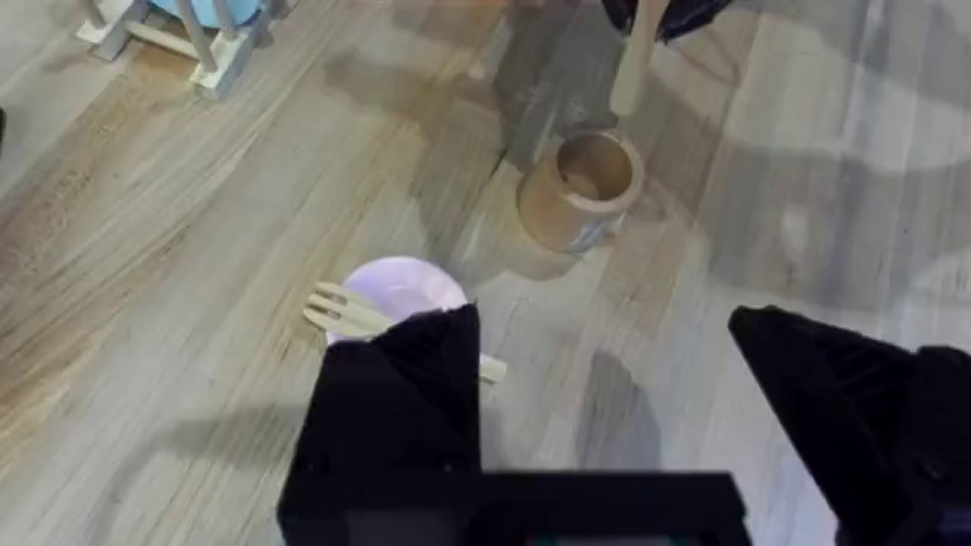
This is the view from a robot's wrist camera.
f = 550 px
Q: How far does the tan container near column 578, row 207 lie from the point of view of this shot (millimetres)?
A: 298 millimetres.
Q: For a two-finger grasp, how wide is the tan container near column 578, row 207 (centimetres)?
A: I'd say 5.4 centimetres.
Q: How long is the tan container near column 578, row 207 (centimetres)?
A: around 7.8 centimetres
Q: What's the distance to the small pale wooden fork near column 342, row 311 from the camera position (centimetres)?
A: 29.1 centimetres, roughly.
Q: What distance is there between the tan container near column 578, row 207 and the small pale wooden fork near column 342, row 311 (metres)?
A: roughly 0.138 metres
